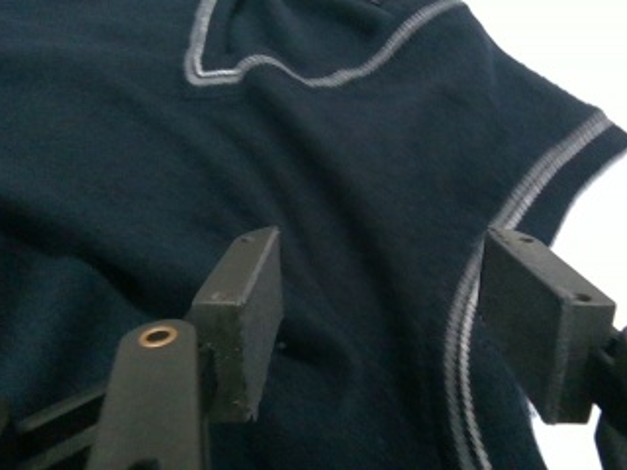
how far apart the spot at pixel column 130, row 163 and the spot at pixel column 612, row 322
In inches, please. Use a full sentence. distance from the spot at pixel column 130, row 163 to the spot at pixel column 612, row 322 is roughly 7.9 in
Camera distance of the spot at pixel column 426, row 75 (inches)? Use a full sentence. Looking through the camera, the spot at pixel column 426, row 75 is about 8.5 in away.
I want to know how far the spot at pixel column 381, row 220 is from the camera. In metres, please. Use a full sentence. The spot at pixel column 381, row 220 appears at a camera distance of 0.166 m.
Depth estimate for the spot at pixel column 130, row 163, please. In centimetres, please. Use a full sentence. Seen from the camera, the spot at pixel column 130, row 163 lies at a depth of 20.6 cm.
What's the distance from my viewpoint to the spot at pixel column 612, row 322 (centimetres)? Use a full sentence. Along the camera's viewing axis, the spot at pixel column 612, row 322 is 6.8 cm out.
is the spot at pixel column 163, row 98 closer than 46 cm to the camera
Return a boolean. True
